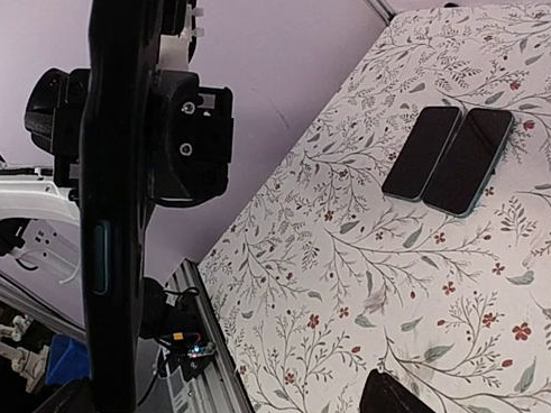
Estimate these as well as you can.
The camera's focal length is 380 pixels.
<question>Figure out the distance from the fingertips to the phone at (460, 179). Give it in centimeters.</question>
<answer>approx 39.2 centimeters</answer>
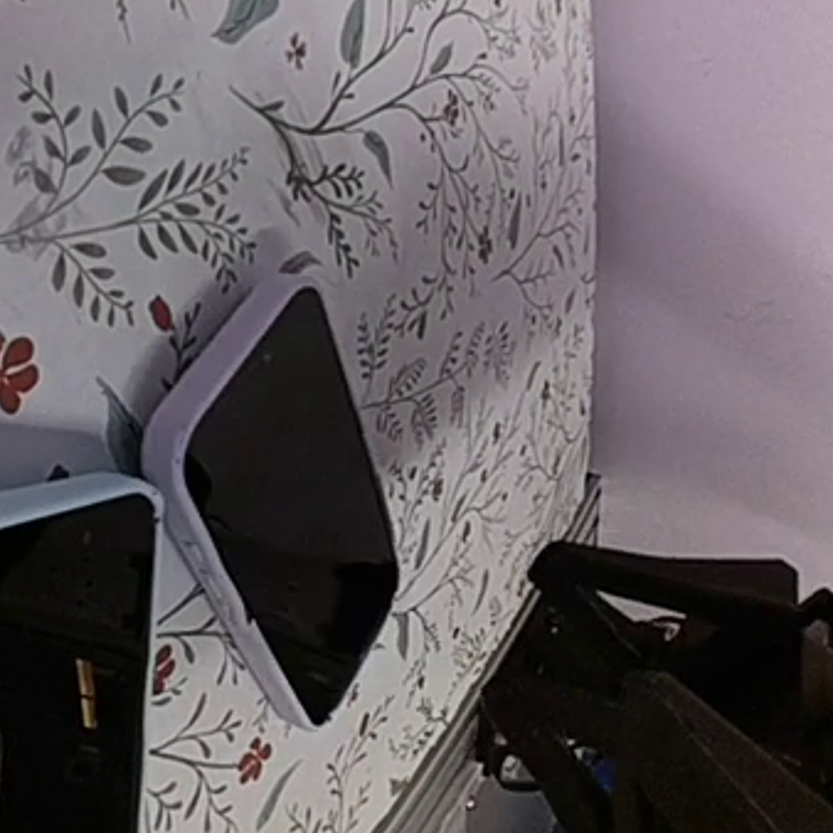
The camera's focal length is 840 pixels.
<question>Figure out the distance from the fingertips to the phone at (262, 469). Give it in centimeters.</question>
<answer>approx 12.5 centimeters</answer>
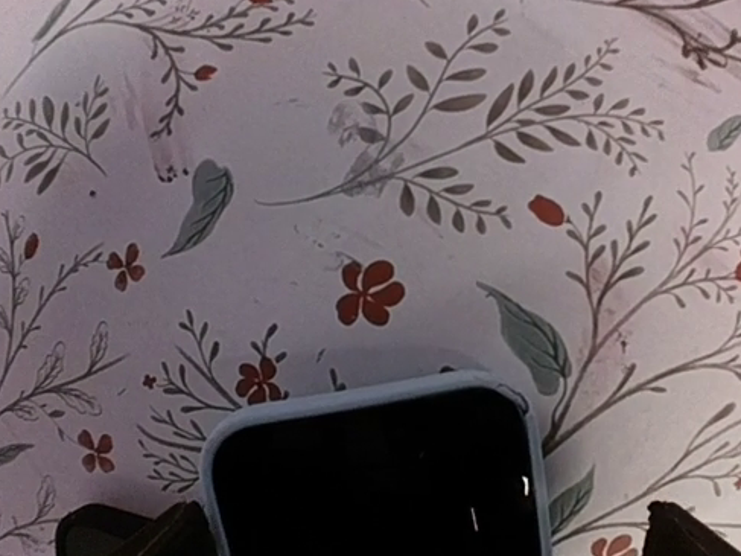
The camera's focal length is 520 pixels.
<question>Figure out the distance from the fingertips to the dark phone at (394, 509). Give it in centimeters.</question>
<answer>approx 1.2 centimeters</answer>
